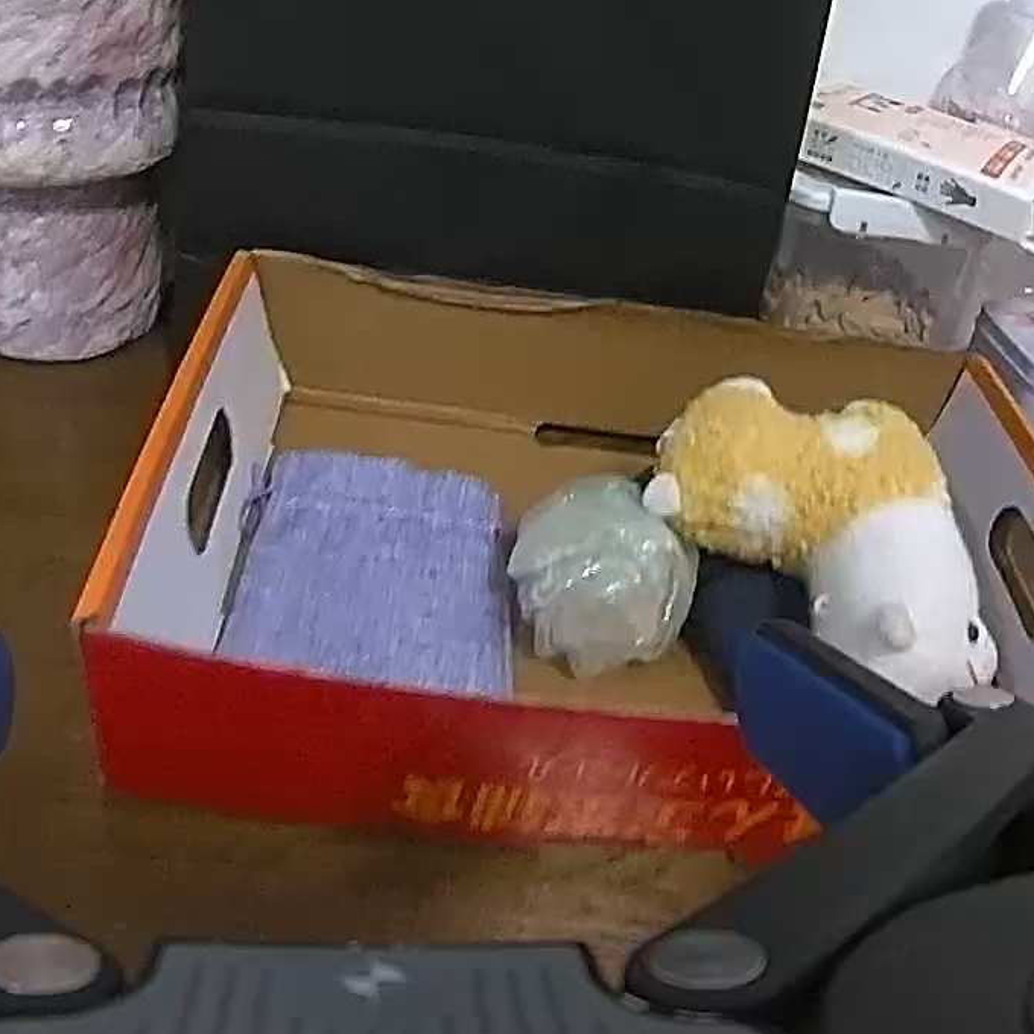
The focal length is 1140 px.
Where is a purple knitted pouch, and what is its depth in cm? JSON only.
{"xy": [368, 572], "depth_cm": 38.7}
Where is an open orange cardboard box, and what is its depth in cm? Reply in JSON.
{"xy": [459, 770], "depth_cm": 28.2}
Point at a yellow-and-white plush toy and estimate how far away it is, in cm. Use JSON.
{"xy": [824, 526], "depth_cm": 34.4}
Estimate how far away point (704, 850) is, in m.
0.31
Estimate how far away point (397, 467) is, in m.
0.44
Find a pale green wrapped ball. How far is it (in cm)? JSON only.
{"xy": [604, 580], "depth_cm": 33.9}
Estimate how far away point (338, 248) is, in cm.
47.3
